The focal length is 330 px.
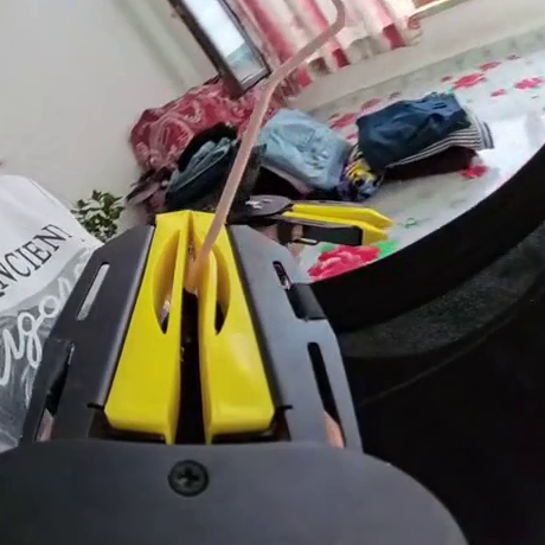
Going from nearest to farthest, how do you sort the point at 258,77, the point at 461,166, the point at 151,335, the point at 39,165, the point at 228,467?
the point at 228,467 → the point at 151,335 → the point at 461,166 → the point at 39,165 → the point at 258,77

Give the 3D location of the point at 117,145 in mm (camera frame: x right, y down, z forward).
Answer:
(-994, -836, 1904)

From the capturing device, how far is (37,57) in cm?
138.8

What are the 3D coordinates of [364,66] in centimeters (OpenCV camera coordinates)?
(68.4, -130.5, 194.8)

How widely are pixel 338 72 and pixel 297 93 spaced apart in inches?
13.17

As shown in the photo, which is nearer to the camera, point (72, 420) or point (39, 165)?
point (72, 420)

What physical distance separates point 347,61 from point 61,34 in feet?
6.367

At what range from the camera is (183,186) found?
139.1 cm

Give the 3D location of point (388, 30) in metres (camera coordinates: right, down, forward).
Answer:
(0.814, -1.420, 1.701)

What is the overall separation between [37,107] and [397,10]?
226.6 cm

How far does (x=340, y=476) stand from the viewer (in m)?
0.053

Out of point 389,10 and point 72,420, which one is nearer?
point 72,420

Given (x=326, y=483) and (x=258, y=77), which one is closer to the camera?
(x=326, y=483)

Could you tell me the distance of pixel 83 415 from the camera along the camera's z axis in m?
0.056

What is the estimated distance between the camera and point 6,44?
47.78 inches

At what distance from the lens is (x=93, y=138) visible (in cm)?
175.7

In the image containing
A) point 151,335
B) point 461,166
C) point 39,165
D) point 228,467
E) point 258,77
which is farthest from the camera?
point 258,77

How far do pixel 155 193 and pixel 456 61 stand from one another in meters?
2.039

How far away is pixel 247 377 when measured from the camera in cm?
7.1

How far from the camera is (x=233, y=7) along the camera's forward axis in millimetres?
1843

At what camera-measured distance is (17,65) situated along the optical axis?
1294mm

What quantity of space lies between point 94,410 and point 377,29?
92.19 inches

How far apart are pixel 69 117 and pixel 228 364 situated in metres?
2.183
